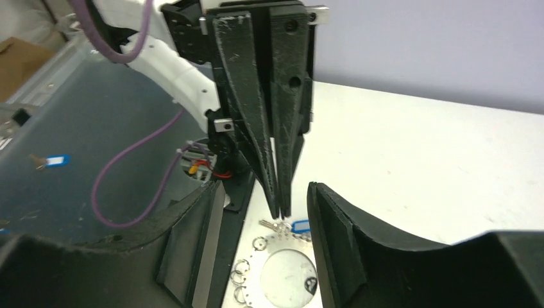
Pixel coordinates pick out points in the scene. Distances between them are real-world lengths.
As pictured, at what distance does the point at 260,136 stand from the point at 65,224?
46.1cm

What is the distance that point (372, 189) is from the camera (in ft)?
1.664

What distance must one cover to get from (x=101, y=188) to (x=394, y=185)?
0.532 m

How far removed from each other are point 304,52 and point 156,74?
1.137 feet

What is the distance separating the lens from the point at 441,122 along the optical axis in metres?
0.603

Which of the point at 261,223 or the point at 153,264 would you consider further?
the point at 261,223

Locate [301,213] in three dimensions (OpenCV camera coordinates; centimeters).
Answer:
(5.5, 10.4, 47.9)

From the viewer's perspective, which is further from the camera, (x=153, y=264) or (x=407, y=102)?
(x=407, y=102)

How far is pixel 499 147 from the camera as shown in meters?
0.567

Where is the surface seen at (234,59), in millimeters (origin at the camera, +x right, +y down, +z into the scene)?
(-21, -55, 162)

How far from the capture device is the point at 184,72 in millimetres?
430

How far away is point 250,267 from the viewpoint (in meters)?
0.425

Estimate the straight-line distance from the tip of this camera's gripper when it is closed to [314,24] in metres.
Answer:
0.107

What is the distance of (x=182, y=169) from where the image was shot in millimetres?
521

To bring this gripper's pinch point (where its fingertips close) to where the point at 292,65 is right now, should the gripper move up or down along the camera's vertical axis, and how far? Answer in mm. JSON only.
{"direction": "up", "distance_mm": 70}

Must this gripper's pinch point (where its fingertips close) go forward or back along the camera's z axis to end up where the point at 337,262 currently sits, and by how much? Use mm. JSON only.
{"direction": "back", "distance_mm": 55}

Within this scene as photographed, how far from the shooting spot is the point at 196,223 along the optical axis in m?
0.100

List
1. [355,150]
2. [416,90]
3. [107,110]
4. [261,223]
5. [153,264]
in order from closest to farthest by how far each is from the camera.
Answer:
[153,264] → [261,223] → [355,150] → [107,110] → [416,90]

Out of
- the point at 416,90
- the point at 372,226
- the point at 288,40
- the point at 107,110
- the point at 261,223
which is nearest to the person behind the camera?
the point at 372,226

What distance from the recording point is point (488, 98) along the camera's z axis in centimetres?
63.7

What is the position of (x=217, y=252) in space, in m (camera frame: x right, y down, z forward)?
(-0.083, 0.155, 0.436)

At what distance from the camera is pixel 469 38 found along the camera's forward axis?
1.758 feet

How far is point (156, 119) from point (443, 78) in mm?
641

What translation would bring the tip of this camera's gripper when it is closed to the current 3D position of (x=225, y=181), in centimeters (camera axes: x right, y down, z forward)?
(-7.7, 3.3, 35.3)

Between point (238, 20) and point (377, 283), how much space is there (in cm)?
14.6

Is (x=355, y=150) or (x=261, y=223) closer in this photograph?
(x=261, y=223)

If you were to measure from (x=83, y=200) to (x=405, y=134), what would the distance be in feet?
2.074
